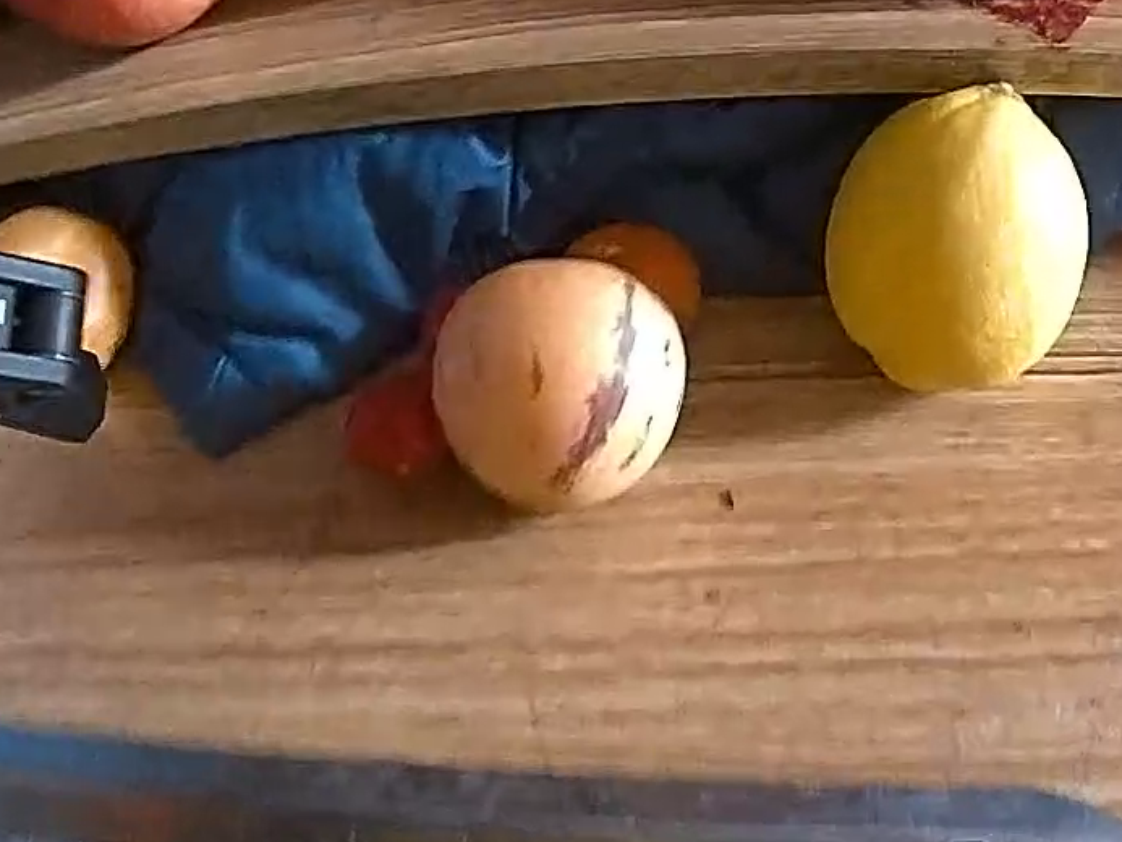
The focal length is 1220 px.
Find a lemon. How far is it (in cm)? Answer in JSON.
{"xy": [956, 243], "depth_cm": 21.2}
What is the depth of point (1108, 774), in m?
0.196
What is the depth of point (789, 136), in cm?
24.6
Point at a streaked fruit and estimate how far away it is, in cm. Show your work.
Position in the image: (561, 379)
Opposite edges: (432, 401), (687, 367)
Apparent size = sqrt((687 - 432)^2 + (401 - 367)^2) = 257 px
Real size: about 4.8 cm
Depth = focal length * real size / apparent size = 1220 * 4.8 / 257 = 22.8 cm
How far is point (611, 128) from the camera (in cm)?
24.6
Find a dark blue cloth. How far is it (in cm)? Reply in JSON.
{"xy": [298, 256], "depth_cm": 26.5}
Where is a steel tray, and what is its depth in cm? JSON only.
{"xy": [363, 761], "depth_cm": 20.6}
